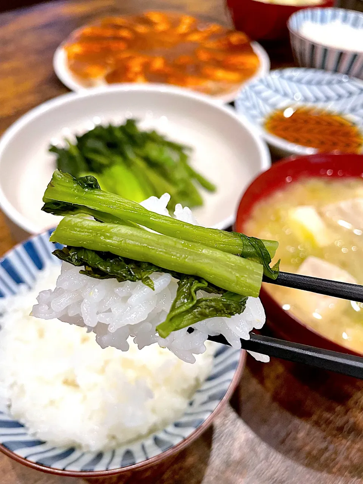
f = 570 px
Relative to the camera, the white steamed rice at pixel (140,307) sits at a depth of 141 mm.
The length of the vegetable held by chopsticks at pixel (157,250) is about 55 mm.
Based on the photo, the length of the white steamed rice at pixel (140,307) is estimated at 57 mm.
